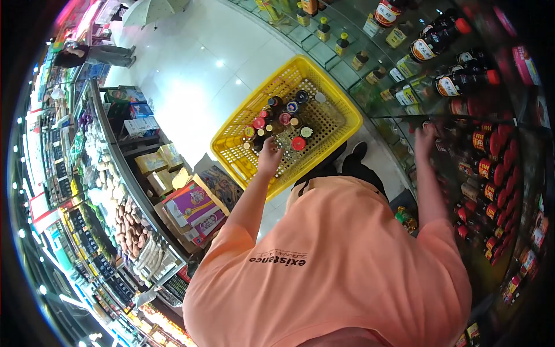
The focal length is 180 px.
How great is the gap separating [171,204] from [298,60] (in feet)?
4.091

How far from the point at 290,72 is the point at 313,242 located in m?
0.673

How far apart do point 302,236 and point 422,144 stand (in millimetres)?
465

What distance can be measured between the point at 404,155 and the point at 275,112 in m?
1.044

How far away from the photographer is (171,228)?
3.711 ft

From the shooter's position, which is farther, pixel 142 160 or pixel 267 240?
pixel 142 160

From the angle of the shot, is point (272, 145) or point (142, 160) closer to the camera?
point (272, 145)

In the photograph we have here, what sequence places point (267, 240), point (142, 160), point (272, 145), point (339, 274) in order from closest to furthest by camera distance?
point (339, 274) → point (267, 240) → point (272, 145) → point (142, 160)

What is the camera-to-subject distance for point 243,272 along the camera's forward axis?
23.6 cm

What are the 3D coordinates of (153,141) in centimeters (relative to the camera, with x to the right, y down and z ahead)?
(-170.4, -46.0, 182.7)

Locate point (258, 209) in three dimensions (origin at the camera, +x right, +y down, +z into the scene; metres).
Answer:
(-0.077, 0.097, 0.527)

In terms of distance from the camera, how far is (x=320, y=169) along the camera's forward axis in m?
0.965

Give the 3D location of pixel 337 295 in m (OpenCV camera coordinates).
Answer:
(0.069, 0.153, 0.184)

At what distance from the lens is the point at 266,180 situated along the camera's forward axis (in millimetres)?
559

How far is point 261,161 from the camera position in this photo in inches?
24.27

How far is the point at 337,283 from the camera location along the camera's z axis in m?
0.202

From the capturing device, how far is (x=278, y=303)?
18.5cm

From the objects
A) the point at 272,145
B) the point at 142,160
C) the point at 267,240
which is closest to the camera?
the point at 267,240

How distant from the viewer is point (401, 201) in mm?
1331

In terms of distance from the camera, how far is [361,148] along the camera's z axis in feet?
4.579

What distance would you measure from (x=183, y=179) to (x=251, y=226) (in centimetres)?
120.5

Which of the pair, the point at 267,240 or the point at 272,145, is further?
the point at 272,145

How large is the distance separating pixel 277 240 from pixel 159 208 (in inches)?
53.70
